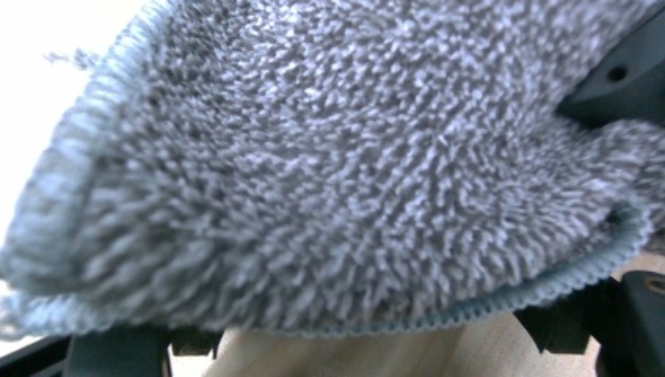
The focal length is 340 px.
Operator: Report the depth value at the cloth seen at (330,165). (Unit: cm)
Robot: The cloth seen at (330,165) sits about 6.6 centimeters away.
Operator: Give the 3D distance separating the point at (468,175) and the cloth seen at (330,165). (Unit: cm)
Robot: 2.6 centimeters or so.
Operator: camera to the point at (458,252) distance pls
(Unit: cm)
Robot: Estimated at 5.8 centimeters.
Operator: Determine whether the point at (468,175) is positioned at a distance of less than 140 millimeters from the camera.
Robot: Yes.
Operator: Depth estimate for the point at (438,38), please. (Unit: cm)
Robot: Approximately 7.2 centimeters.
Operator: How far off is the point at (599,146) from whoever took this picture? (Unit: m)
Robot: It's roughly 0.063 meters from the lens.
